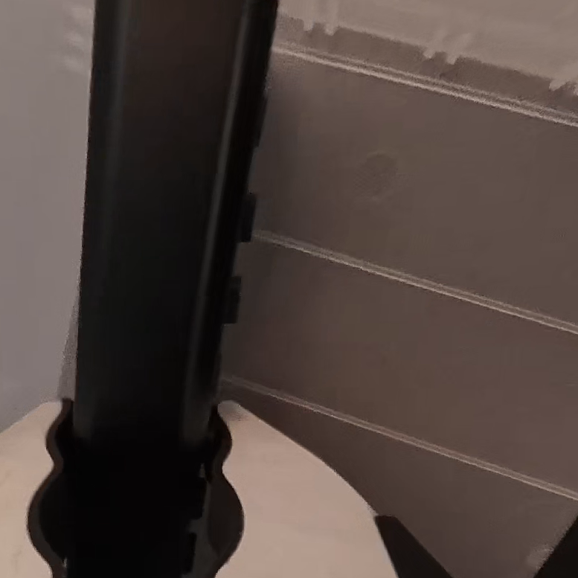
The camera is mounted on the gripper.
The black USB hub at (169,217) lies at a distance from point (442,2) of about 75 mm.
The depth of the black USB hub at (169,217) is 91 mm.
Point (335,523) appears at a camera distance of 91 mm.
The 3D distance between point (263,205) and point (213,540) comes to 76 mm.
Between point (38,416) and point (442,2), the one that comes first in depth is point (38,416).
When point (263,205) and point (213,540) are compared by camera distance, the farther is point (263,205).
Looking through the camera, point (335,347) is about 149 mm away.
